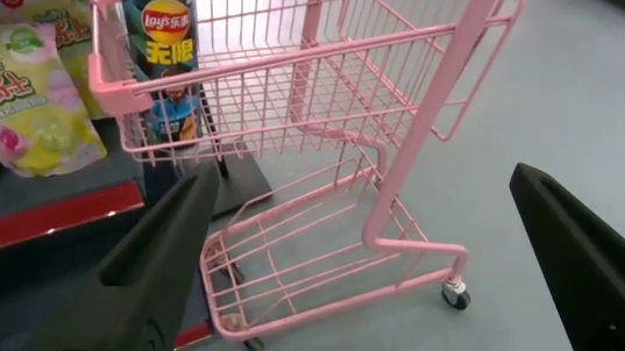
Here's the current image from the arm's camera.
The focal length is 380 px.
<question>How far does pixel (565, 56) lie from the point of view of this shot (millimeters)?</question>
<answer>It's 1989 millimeters away.</answer>
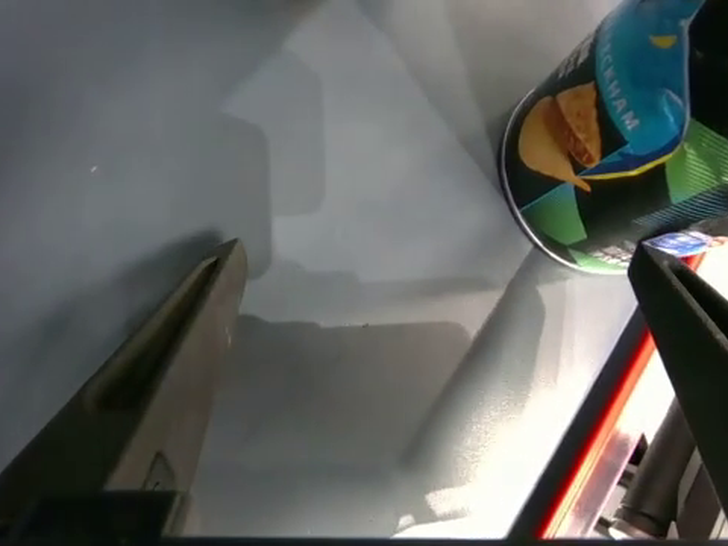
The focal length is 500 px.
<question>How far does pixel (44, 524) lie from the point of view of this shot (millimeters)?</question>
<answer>It's 65 millimeters away.</answer>
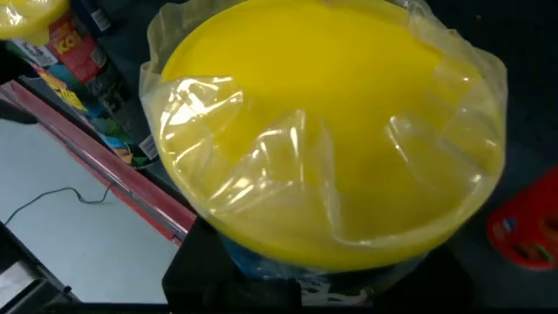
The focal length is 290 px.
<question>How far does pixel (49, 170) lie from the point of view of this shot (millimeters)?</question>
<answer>It's 1496 millimeters away.</answer>
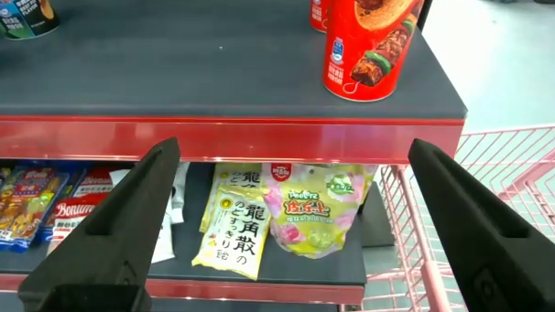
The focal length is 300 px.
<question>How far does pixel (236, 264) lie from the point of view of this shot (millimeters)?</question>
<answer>It's 570 millimeters away.</answer>
